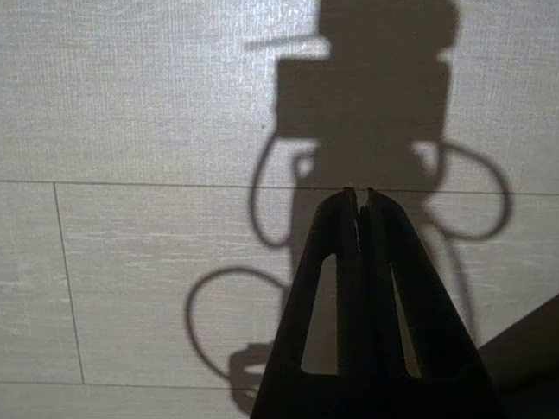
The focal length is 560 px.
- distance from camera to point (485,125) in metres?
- 0.427 m
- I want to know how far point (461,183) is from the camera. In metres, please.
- 0.444 m
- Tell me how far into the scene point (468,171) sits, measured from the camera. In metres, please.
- 0.440 m
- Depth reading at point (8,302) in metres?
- 0.500 m
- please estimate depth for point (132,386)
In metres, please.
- 0.523 m
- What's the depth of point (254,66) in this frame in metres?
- 0.421 m
